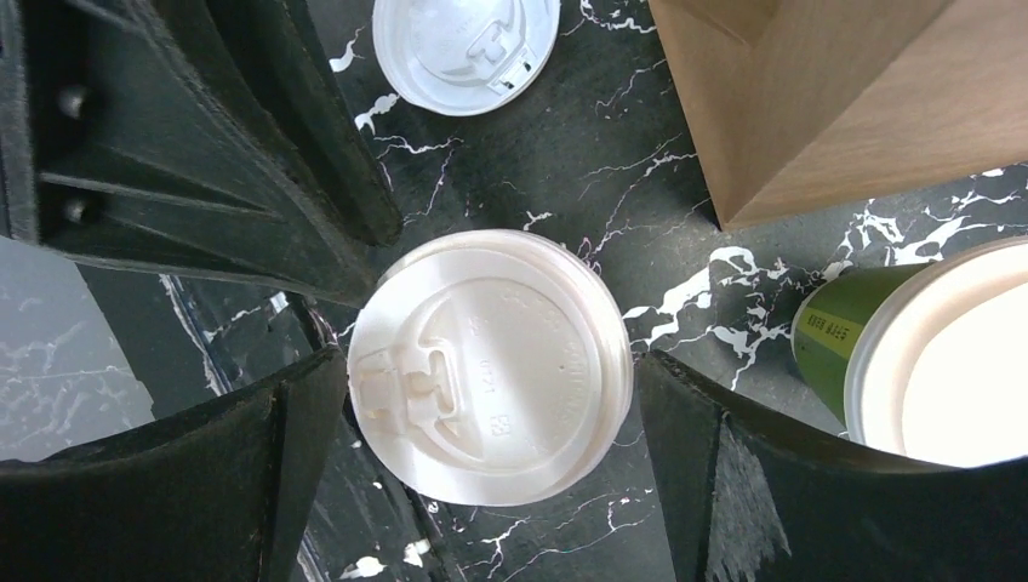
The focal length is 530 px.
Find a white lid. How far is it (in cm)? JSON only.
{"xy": [462, 49], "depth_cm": 26.0}
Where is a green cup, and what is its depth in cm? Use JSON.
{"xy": [840, 306], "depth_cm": 19.5}
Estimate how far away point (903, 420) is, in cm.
13.8
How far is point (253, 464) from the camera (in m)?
0.097
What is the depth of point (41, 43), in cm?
9.5
